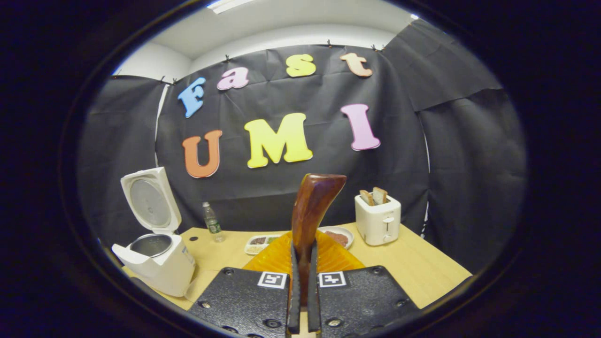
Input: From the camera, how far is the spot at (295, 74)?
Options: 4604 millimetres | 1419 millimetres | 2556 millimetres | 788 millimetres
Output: 788 millimetres
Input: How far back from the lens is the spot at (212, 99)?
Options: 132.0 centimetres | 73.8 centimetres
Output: 73.8 centimetres
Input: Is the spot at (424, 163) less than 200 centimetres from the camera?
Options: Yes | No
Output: Yes
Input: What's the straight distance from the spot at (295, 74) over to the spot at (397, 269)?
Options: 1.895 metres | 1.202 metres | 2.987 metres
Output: 1.202 metres
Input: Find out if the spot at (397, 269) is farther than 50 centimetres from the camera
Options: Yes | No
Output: No
